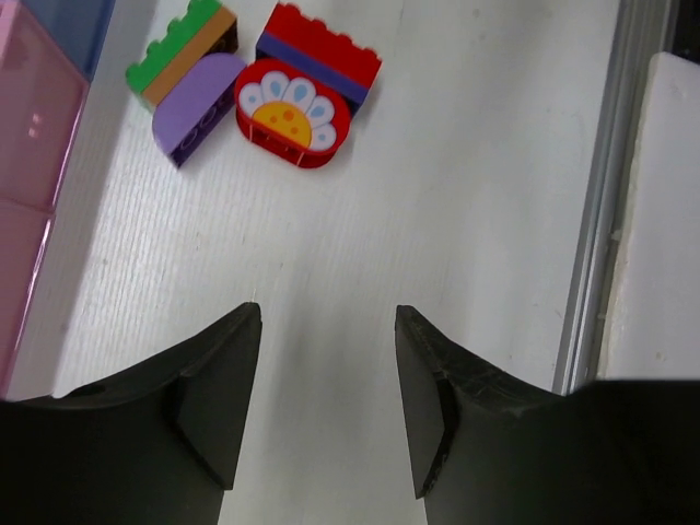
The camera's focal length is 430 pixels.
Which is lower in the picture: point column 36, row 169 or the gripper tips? the gripper tips
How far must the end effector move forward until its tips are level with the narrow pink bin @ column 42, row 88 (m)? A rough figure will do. 0.10m
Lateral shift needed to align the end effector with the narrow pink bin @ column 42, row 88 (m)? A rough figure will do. 0.13m to the left
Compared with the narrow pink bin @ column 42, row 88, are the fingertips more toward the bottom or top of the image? bottom
